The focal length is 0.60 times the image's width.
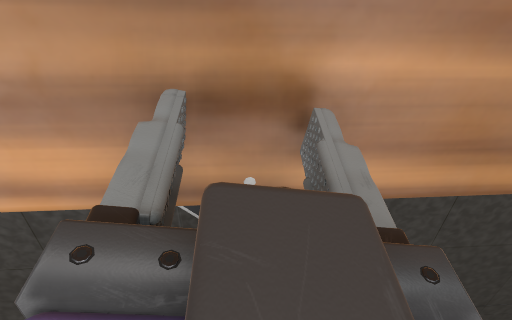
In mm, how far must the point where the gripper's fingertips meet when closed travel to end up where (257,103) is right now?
16

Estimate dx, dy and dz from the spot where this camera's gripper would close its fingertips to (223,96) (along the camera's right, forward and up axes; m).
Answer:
(-0.013, 0.006, 0.015)

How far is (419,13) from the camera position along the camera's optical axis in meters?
0.15

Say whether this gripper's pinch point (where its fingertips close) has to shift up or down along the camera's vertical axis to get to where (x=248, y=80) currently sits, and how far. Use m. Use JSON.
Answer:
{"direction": "up", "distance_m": 0.022}

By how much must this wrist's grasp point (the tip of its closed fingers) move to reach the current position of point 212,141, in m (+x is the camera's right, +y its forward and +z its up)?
(-0.021, 0.022, -0.008)

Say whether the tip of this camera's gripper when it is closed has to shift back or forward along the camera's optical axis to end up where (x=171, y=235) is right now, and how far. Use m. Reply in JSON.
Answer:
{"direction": "back", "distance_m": 0.086}

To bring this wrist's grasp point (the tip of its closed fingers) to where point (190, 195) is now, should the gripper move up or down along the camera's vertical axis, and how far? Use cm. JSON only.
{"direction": "down", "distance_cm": 4.2}

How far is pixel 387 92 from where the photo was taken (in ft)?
0.56

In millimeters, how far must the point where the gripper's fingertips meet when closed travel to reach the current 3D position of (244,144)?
27

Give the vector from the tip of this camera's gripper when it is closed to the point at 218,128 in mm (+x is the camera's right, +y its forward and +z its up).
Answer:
(-17, 18, -1)

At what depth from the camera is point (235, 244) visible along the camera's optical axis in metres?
0.05

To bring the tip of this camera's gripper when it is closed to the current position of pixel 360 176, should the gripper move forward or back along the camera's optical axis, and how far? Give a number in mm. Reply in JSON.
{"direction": "back", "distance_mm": 42}

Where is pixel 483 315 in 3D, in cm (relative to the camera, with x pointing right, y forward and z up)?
(148.9, 203.8, -101.8)

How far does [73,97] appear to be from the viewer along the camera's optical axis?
0.16 metres

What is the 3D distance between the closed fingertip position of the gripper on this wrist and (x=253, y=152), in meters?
0.03

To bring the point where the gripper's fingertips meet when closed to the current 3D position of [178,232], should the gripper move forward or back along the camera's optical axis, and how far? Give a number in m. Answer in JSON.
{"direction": "back", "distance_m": 0.085}

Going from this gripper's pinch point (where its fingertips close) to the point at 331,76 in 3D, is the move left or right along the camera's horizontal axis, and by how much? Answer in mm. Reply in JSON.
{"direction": "right", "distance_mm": 44}

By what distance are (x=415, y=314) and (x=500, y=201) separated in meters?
1.71

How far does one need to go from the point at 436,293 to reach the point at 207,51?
0.13 m

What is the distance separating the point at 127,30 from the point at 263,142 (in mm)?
89
